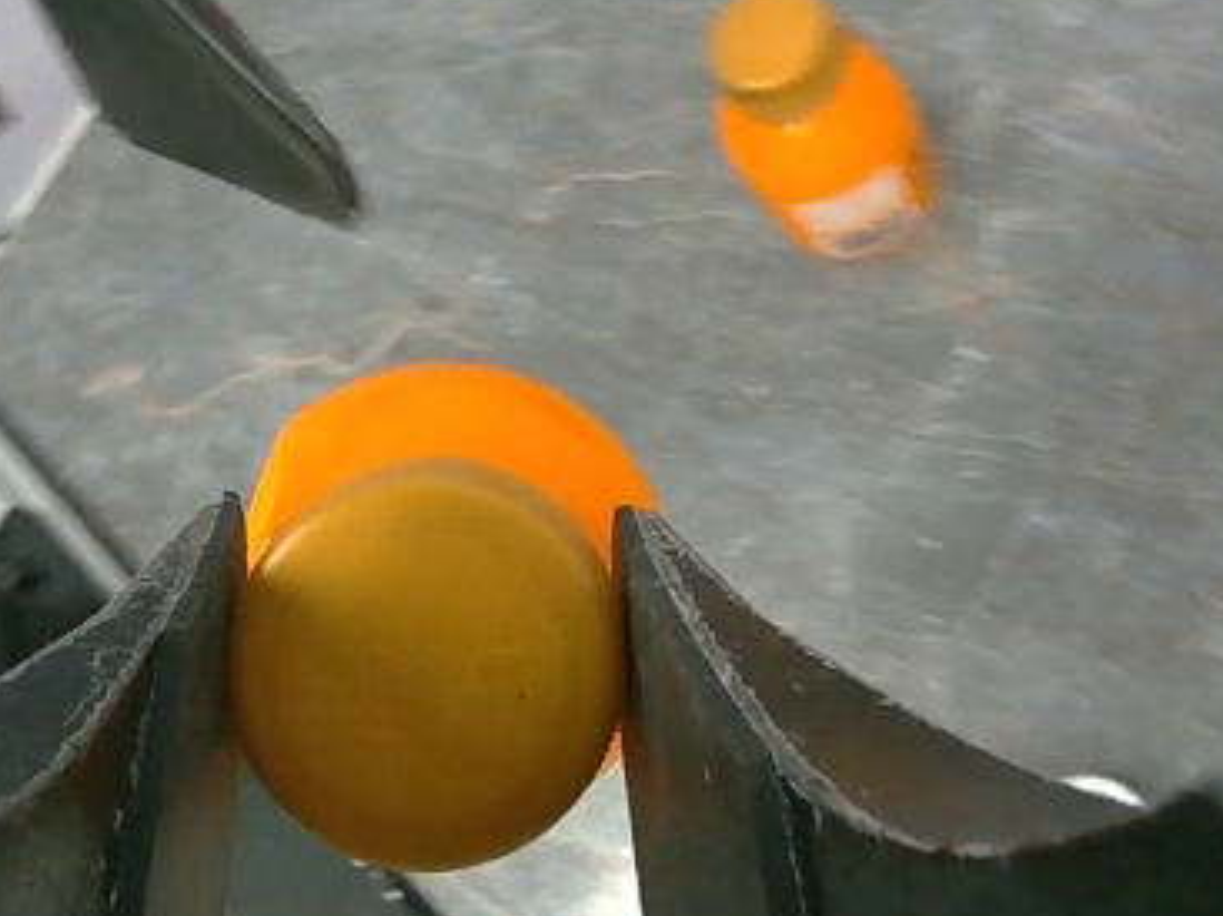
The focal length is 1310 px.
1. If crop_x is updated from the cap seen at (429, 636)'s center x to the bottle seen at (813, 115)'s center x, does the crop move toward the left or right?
Right
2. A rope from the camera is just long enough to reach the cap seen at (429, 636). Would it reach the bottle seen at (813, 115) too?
No
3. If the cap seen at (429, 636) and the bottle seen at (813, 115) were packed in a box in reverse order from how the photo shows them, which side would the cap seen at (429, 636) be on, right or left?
Right
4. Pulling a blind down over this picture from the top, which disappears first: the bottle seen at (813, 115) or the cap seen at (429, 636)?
The bottle
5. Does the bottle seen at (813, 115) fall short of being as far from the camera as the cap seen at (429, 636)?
No
